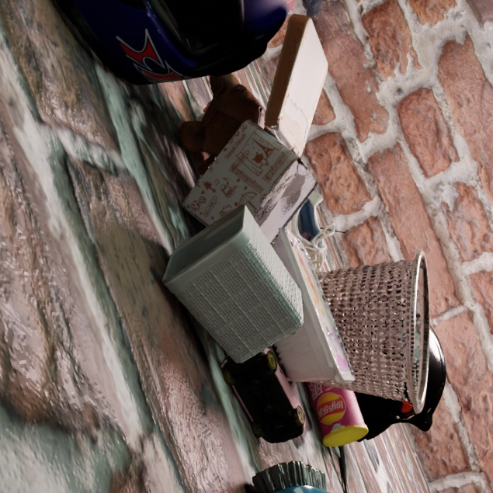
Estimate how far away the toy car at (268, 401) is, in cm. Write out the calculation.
Opposite edges: (228, 356), (275, 443)
Real span ≈ 10.1 cm
Span in pixels = sqrt((275 - 228)^2 + (443 - 356)^2) = 99 px
Focal length ≈ 710 px
Distance from the camera = focal length * real span / span in pixels = 710 * 10.1 / 99 = 72.4 cm
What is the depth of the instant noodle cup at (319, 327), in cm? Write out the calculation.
Opposite edges: (283, 227), (340, 387)
Real span ≈ 18.6 cm
Span in pixels = sqrt((340 - 283)^2 + (387 - 227)^2) = 170 px
Distance from the camera = focal length * real span / span in pixels = 710 * 18.6 / 170 = 77.7 cm
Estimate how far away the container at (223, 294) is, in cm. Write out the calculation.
Opposite edges: (197, 233), (271, 346)
Real span ≈ 12.7 cm
Span in pixels = sqrt((271 - 197)^2 + (346 - 233)^2) = 135 px
Distance from the camera = focal length * real span / span in pixels = 710 * 12.7 / 135 = 66.8 cm
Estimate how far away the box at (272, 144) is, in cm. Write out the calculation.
Opposite edges: (312, 20), (193, 216)
Real span ≈ 27.7 cm
Span in pixels = sqrt((312 - 193)^2 + (216 - 20)^2) = 229 px
Distance from the camera = focal length * real span / span in pixels = 710 * 27.7 / 229 = 85.9 cm
